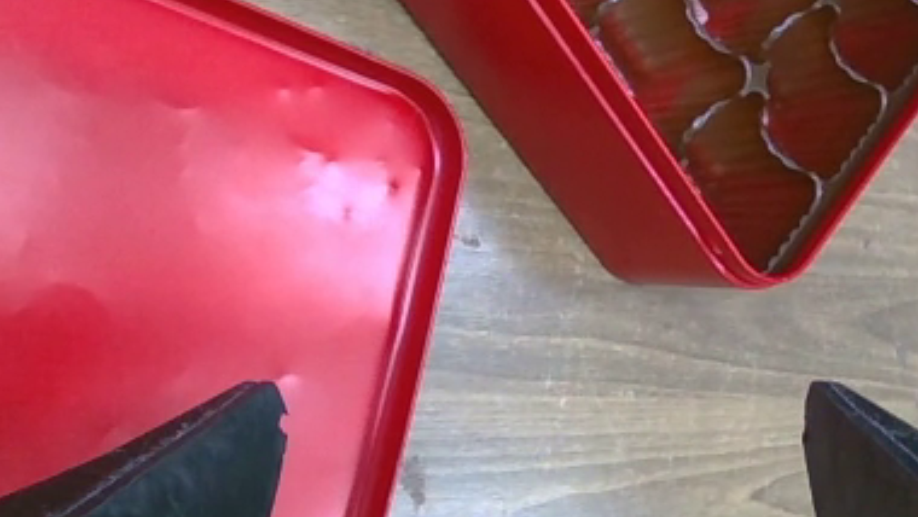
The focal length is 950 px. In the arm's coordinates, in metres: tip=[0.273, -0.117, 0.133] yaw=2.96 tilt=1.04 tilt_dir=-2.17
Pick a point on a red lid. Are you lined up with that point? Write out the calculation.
Red lid: pixel (42, 228)
Where the gripper would land if it went straight down: (298, 369)
Gap right in the image ≈ -0.059 m
Gap up in the image ≈ 0.034 m
Image right, in the arm's axes = (cos(yaw), sin(yaw)) = (cos(2.96), sin(2.96)) = (-0.984, 0.181)
Image up, in the arm's axes = (-sin(yaw), cos(yaw)) = (-0.181, -0.984)
Move = gap right · image right + gap up · image up = -0.059 · (-0.984, 0.181) + 0.034 · (-0.181, -0.984) = (0.052, -0.044) m
New position = tip + move = (0.273, -0.117) + (0.052, -0.044) = (0.325, -0.161) m
Length of the move = √(0.052² + (-0.044)²) = 0.068 m
Lined up (within 0.02 m)? 0.068 ≥ 0.02, so no
